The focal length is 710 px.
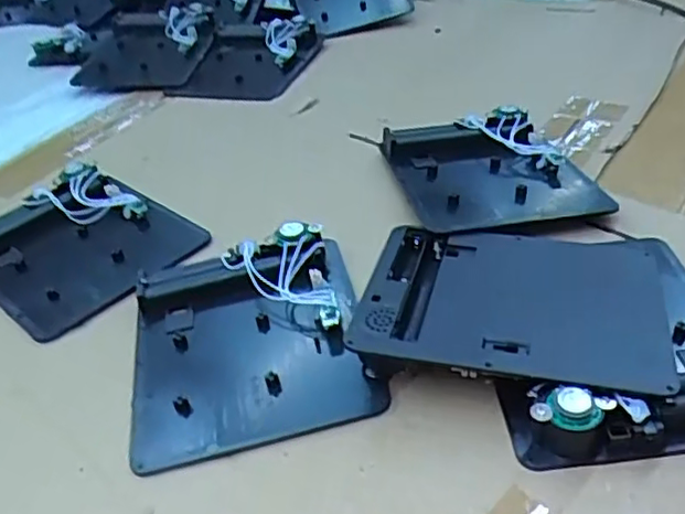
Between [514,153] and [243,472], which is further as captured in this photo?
[514,153]

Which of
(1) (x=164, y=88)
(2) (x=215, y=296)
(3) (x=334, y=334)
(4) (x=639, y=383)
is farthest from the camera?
(1) (x=164, y=88)

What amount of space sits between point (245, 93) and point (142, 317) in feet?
1.043

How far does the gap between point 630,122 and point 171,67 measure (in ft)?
1.364

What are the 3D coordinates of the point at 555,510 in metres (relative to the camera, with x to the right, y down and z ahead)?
(0.077, 0.092, 0.254)

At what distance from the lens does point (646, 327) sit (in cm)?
31.4

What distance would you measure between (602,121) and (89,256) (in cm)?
35.7

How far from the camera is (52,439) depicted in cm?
31.6

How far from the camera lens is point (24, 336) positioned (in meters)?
0.379

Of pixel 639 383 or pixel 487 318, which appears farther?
pixel 487 318

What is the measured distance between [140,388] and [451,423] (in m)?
0.145

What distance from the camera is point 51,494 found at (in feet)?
0.951

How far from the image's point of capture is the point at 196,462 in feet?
0.960

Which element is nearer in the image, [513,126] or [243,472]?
[243,472]

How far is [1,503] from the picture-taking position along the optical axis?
289 millimetres

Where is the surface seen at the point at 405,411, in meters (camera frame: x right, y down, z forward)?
(0.027, 0.066, 0.301)

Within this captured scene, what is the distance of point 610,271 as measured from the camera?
0.348 metres

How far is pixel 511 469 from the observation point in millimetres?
269

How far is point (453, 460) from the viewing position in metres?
0.278

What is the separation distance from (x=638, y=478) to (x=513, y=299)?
95 millimetres

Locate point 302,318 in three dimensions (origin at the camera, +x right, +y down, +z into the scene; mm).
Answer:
(-20, 31, 359)

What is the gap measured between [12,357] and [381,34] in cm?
50.9

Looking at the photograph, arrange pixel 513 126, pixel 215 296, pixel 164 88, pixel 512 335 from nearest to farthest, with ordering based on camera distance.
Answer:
pixel 512 335 < pixel 215 296 < pixel 513 126 < pixel 164 88
